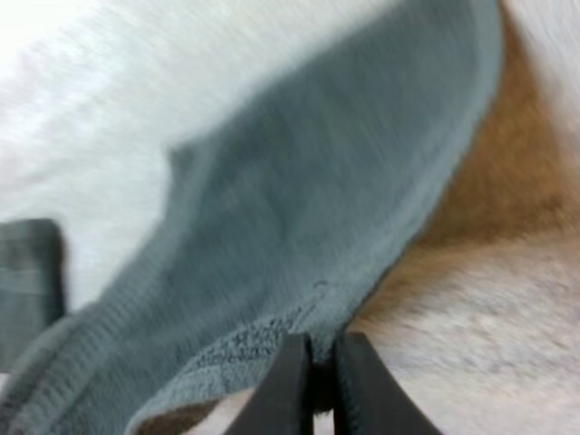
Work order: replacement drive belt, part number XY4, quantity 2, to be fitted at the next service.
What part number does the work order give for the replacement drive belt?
XY4
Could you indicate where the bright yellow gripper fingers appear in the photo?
The fingers at the bottom edge are black, not yellow.
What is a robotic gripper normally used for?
Grasping and holding objects.
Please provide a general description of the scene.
A piece of grey-green fabric lies loosely across a pale, mottled surface, with a brown area visible beside it. Dark gripper fingers appear at the bottom edge of the photo, close to the fabric. The image is somewhat blurry.
Which is the more distant of the point at (28, 282) and point (197, 277)?
the point at (28, 282)
